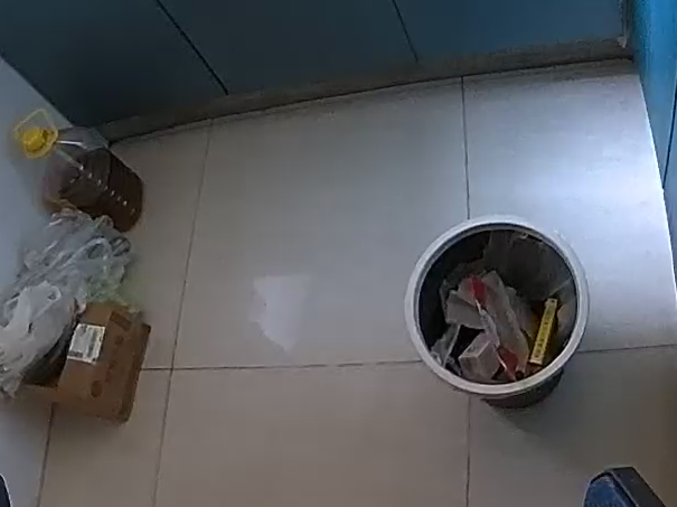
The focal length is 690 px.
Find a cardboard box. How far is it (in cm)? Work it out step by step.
Location: (94, 360)
Opposite edges: (72, 409), (103, 304)
Size in pixels = sqrt((103 - 72)**2 + (409 - 304)**2) = 109 px
Real size ~ 20.2 cm
Depth = focal length * real size / size in pixels = 690 * 20.2 / 109 = 127.9 cm
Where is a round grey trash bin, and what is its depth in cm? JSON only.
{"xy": [499, 304], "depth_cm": 95.1}
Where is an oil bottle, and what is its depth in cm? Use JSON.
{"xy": [88, 176], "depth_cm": 134.6}
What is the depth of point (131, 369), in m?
1.30
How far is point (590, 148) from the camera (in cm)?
114.0
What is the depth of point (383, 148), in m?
1.32
